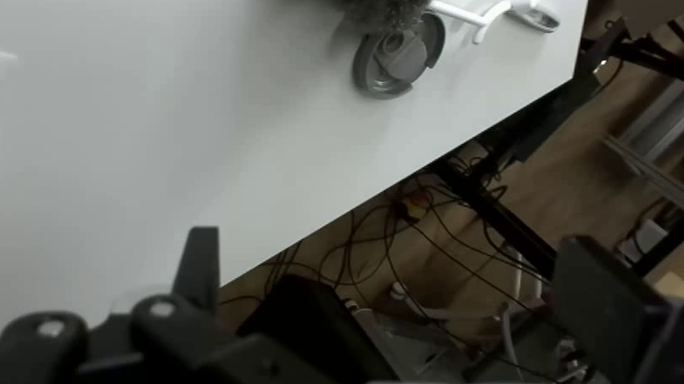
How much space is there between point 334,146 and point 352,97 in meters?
0.055

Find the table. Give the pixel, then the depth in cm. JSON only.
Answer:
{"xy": [134, 2], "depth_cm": 39.5}

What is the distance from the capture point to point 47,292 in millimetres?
512

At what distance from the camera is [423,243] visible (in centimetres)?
231.3

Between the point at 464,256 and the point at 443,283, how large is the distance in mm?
148

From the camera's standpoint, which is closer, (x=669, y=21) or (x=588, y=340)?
(x=588, y=340)

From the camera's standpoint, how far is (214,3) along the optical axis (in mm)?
430

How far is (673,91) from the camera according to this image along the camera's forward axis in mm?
2765

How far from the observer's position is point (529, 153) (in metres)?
2.075

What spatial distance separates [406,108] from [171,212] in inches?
10.03

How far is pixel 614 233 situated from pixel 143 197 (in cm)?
343.2

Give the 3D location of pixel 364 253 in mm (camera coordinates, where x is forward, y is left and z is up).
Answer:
(2147, -72, -211)

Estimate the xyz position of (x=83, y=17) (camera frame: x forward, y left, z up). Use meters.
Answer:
(0.382, 0.165, 0.112)

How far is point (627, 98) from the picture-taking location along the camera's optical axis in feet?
8.718

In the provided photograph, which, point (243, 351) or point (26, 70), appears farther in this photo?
point (26, 70)

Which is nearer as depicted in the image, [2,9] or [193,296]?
[193,296]

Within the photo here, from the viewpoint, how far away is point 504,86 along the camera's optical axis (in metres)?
0.703

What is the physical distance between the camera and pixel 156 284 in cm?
58.6
